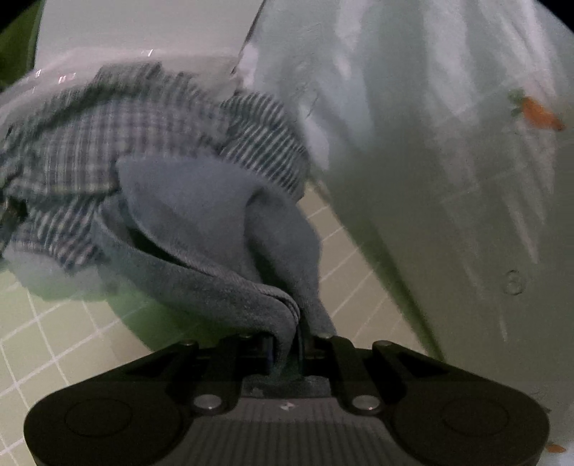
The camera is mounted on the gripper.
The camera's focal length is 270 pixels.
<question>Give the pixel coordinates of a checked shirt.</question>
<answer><107, 151></answer>
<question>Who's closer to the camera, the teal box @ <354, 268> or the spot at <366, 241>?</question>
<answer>I can't tell, because I don't see any teal box.</answer>
